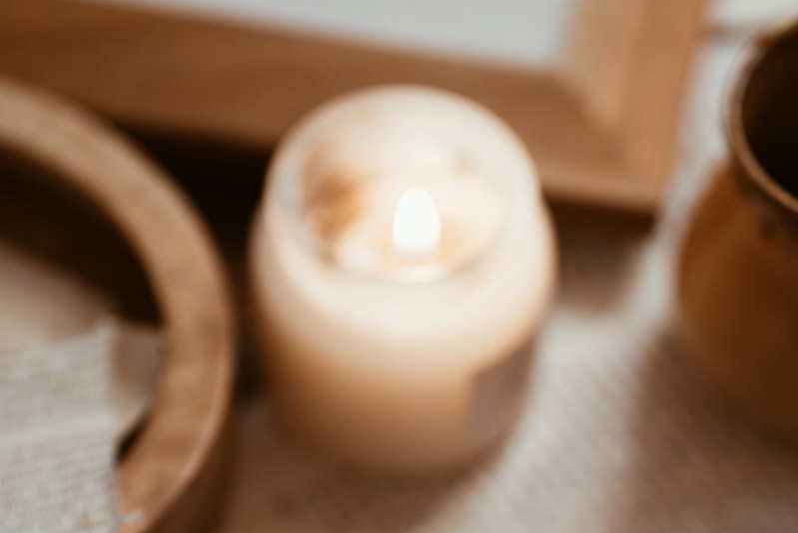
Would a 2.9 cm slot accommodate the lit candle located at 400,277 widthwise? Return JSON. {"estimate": false}
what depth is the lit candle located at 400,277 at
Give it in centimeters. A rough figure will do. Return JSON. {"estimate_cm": 47}
